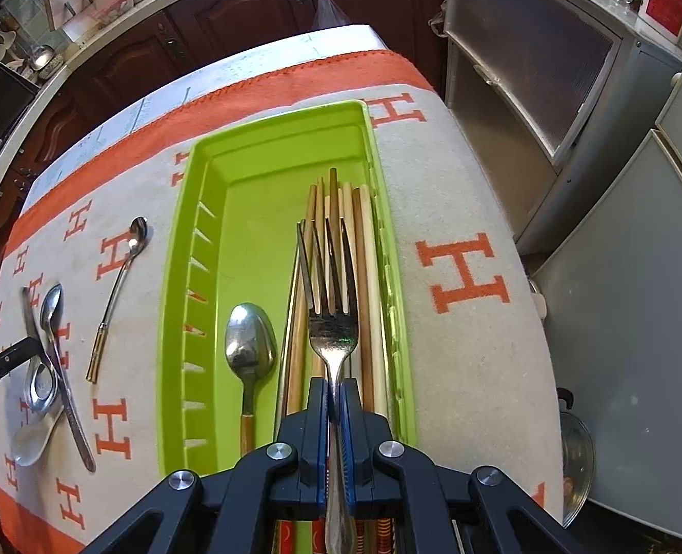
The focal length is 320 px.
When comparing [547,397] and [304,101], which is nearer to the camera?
[547,397]

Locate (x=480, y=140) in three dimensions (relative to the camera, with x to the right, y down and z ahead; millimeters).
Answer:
(402, -402, 788)

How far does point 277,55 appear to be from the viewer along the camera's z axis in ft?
1.02

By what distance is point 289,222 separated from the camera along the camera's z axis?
19.8cm

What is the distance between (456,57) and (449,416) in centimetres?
98.1

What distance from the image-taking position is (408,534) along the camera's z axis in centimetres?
4.7

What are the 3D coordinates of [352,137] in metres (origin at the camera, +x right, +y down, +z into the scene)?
(0.008, -0.093, 0.196)

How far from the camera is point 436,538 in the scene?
0.142 feet

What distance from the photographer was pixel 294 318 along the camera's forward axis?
0.550ft

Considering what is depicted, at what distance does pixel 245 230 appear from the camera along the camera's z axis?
202 millimetres

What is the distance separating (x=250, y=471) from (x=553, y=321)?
74.6 cm

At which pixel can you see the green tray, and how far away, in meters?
(194, 277), 0.168 meters

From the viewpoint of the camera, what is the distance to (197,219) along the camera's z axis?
7.02 inches

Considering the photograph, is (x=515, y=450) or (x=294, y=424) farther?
(x=515, y=450)

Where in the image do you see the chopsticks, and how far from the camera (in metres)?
(364, 269), 0.169 metres

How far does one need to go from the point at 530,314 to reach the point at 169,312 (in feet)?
0.66

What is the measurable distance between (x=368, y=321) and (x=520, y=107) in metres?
0.61

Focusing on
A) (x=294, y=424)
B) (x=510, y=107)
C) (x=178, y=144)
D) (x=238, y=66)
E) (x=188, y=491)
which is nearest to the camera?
(x=188, y=491)

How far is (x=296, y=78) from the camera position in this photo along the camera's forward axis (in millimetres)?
270

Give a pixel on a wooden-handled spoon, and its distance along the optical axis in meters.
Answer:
(249,350), 0.157 meters

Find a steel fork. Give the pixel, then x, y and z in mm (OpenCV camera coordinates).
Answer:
[329,318], at (-5, 17, 131)
